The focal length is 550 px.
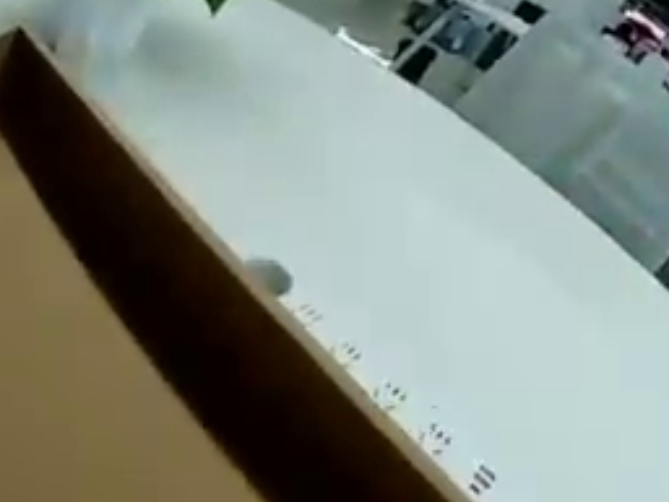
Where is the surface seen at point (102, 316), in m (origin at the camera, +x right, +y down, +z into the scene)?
(-0.072, 0.016, 0.158)

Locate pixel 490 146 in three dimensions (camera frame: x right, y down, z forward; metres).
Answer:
(0.245, -0.178, 0.867)

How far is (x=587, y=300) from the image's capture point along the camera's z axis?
0.582 meters

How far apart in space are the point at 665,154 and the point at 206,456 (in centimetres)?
90.5

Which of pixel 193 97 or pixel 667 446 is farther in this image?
pixel 193 97

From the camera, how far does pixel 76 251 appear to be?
0.568 ft

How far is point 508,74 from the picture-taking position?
93.4 cm

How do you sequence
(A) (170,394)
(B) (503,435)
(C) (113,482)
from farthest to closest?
(B) (503,435)
(A) (170,394)
(C) (113,482)

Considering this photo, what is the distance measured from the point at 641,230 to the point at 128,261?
2.800 feet

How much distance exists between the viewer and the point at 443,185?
0.662m

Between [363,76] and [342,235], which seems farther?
[363,76]

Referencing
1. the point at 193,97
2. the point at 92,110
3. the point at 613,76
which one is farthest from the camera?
the point at 613,76

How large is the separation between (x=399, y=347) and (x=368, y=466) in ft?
0.937

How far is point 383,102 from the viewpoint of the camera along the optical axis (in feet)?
2.709

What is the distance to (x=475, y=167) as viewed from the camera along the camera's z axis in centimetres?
75.5

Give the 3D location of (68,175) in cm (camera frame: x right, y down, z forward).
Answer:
(-9.6, -3.2, 18.1)

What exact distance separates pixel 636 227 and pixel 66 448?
89.0cm

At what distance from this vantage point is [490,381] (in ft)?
1.337

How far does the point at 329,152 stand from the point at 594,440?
1.346ft

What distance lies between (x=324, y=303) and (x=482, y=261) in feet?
0.706

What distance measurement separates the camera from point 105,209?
0.549 ft

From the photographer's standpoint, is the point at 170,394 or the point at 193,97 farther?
the point at 193,97

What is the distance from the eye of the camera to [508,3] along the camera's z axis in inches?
192.42
